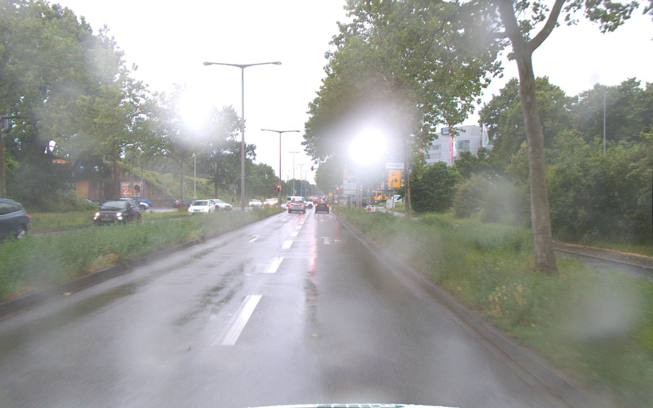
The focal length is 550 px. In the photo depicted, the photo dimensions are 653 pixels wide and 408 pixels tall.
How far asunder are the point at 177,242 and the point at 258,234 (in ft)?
24.9

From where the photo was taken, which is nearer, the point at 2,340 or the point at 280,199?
the point at 2,340

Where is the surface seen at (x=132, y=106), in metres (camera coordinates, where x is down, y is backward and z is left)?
(-6.03, -36.75, 13.33)

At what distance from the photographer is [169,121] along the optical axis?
5538cm

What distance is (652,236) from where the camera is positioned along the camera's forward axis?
61.4ft

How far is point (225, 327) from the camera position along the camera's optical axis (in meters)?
6.62

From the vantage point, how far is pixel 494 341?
20.4 ft

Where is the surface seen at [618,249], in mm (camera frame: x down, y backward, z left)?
(1512, -17888, -9349)

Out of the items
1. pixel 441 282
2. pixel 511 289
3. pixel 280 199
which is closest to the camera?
pixel 511 289

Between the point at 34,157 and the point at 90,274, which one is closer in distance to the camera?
the point at 90,274

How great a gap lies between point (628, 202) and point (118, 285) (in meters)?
17.5

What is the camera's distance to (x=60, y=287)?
8559mm

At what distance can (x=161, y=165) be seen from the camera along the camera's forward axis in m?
57.4

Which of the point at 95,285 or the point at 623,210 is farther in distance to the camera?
the point at 623,210

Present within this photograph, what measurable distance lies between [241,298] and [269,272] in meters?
3.07

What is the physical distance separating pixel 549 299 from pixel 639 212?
48.9 feet

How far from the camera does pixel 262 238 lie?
857 inches

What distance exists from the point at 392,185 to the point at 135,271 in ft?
44.1

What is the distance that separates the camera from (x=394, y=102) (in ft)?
70.0

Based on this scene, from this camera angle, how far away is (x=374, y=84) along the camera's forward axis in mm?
22658

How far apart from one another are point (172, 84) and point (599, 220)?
45.2 m

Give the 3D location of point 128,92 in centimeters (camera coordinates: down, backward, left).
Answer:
(-741, -3954, 1462)

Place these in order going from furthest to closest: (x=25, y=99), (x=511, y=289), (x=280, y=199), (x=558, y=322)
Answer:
(x=280, y=199) > (x=25, y=99) > (x=511, y=289) > (x=558, y=322)
